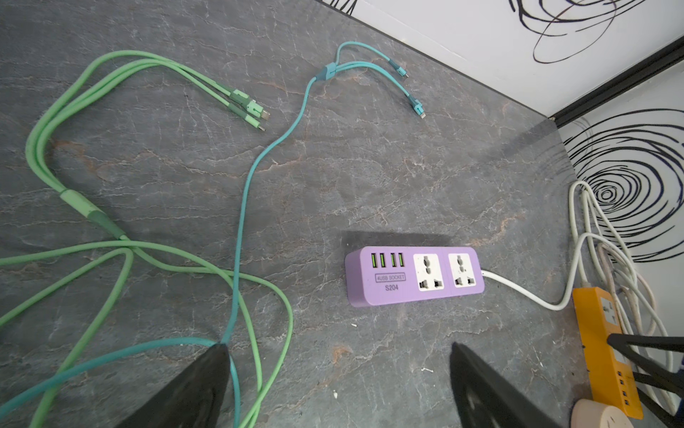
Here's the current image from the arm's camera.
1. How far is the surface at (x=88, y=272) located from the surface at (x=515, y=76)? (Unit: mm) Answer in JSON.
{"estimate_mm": 748}
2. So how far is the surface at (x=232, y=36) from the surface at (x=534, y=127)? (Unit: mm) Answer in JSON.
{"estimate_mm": 629}
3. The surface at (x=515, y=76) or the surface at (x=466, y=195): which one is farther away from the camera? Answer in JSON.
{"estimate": "surface at (x=515, y=76)"}
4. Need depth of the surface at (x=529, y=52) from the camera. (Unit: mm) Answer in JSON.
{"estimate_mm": 483}
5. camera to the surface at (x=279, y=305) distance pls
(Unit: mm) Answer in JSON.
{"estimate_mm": 202}
